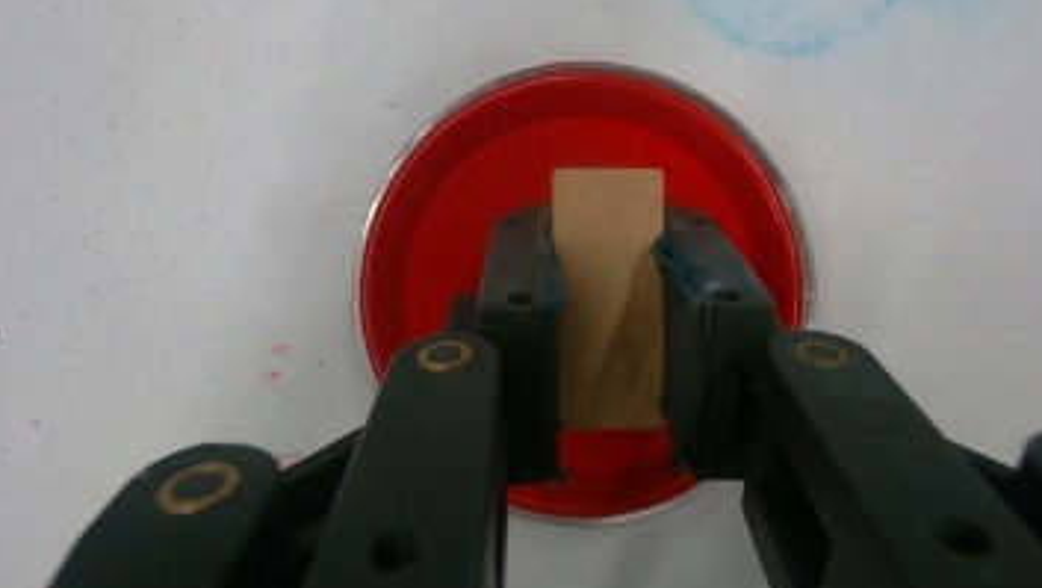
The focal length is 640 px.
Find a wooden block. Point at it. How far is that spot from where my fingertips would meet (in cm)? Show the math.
Where the fingertips would meet: at (595, 274), depth ≈ 10.8 cm
Wooden block: at (609, 294), depth ≈ 9.4 cm
Ahead = object depth - fingertip depth = 9.4 - 10.8 = -1.4 cm
Right of the fingertips ≈ 0.1 cm
Down from the fingertips ≈ 0.3 cm
Total distance = √(ahead² + right² + down²) = √((-1.4)² + 0.1² + 0.3²) = 1.4 cm
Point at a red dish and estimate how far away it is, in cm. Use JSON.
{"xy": [429, 226], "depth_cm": 11.4}
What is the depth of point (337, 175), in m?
0.128
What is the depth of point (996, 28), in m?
0.115
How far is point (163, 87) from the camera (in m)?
0.132
